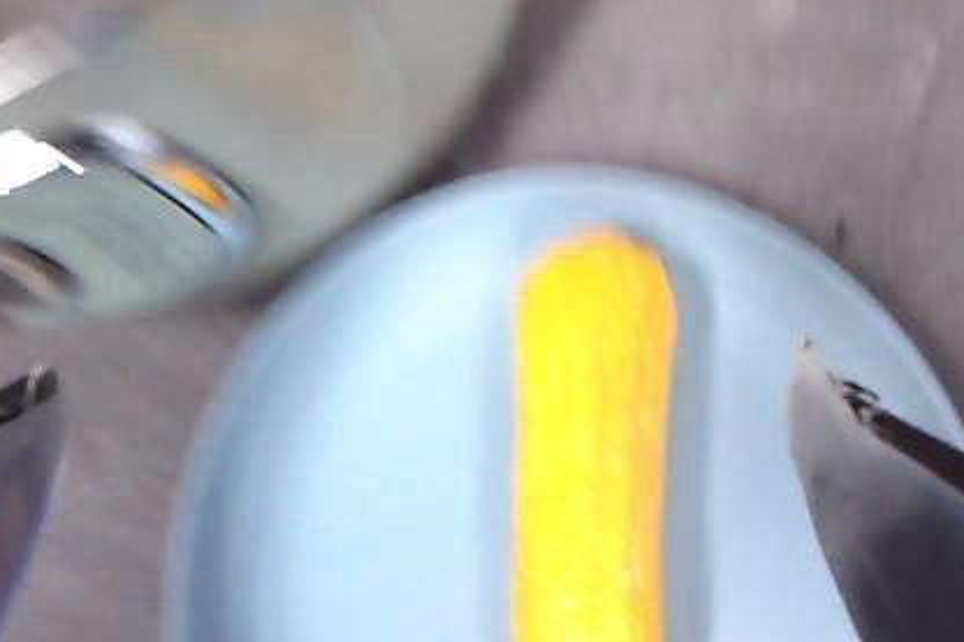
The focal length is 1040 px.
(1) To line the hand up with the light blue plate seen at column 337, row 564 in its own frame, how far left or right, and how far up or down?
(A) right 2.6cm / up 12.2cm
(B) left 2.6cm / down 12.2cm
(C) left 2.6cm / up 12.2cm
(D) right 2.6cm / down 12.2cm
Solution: (B)
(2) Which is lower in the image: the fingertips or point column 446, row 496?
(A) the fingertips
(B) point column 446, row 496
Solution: (B)
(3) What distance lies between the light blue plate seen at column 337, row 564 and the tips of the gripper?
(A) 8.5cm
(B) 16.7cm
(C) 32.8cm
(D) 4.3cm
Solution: (B)
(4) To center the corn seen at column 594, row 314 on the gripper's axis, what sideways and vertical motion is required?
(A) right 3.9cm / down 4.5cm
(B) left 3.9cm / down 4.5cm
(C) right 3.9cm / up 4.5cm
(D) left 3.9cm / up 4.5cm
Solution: (A)
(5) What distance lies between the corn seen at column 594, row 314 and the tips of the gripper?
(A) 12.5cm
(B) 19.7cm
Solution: (A)
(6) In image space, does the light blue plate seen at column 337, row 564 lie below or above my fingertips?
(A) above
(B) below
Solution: (B)
